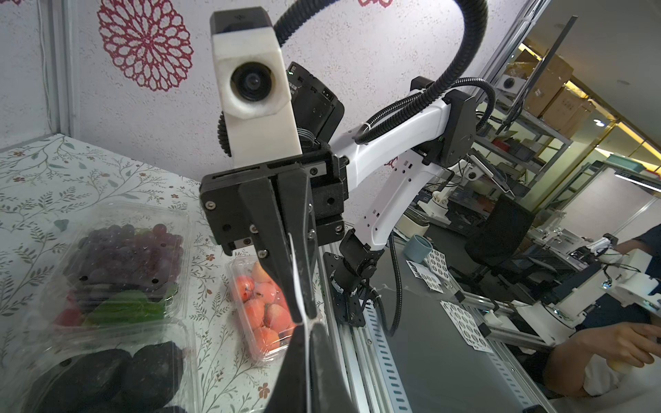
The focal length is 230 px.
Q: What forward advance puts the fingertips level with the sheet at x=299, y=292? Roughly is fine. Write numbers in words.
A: Two centimetres
